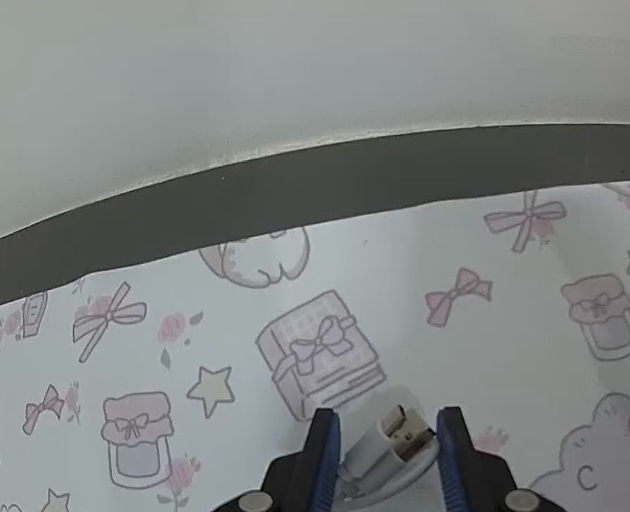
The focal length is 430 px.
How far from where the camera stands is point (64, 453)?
14.1 cm

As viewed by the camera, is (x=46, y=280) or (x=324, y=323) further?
(x=46, y=280)

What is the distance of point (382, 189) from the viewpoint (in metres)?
0.185

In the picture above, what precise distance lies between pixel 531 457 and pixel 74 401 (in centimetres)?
17.5

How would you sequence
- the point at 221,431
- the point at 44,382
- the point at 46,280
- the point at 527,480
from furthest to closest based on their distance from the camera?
the point at 46,280 > the point at 44,382 > the point at 221,431 > the point at 527,480

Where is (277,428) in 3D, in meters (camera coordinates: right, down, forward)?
(-0.014, 0.056, 0.135)

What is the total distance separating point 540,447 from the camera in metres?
0.117

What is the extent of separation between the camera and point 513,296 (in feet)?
0.486

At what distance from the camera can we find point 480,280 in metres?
0.154

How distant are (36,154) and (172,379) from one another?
13.4 cm

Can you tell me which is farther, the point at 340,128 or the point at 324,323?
the point at 340,128

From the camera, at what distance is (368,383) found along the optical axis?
0.139 meters

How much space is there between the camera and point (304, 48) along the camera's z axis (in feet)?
0.533

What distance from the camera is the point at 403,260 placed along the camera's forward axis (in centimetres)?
16.3

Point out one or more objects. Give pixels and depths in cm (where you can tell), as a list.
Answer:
- patterned mat (166,350): 15.8 cm
- coiled white USB cable (389,451)
- grey strip (377,173): 19.1 cm

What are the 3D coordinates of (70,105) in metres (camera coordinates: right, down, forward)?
(-0.111, -0.069, 0.164)

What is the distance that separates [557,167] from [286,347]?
0.149m

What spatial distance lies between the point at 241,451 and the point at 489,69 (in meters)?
0.188
